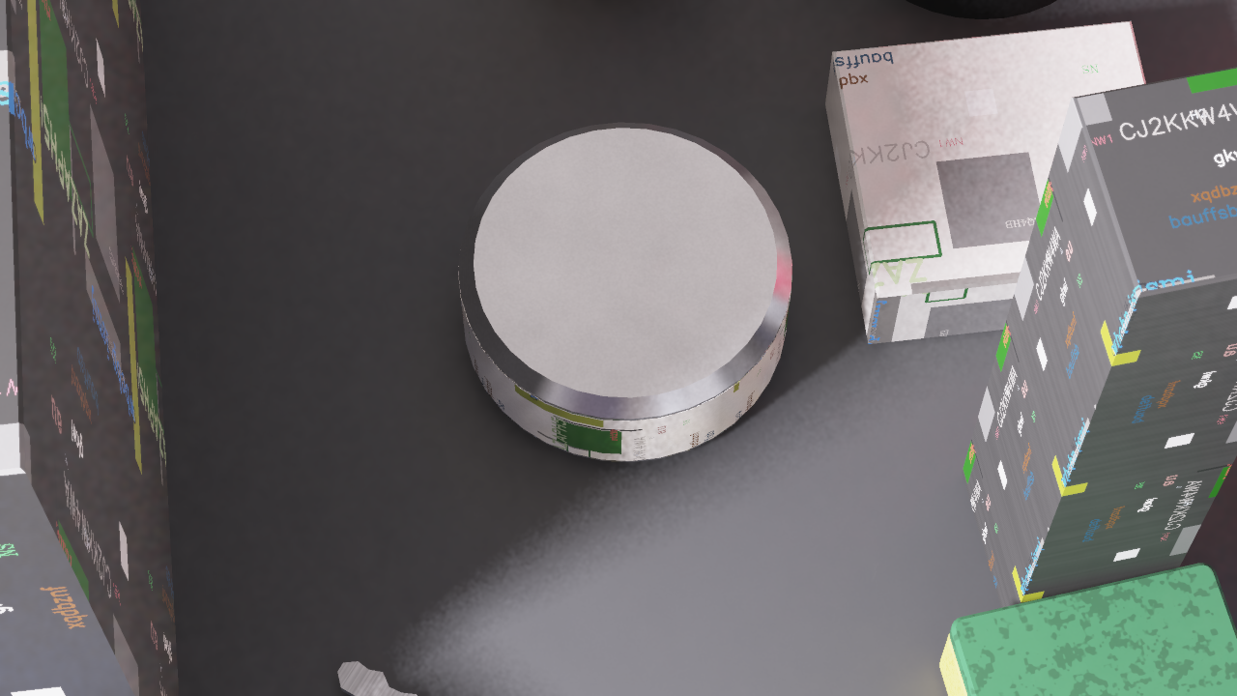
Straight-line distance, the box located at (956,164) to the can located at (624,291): 10 centimeters.
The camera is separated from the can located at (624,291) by 69 centimeters.
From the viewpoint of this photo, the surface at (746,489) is 71 centimeters away.
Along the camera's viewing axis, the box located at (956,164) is 72 centimeters out.
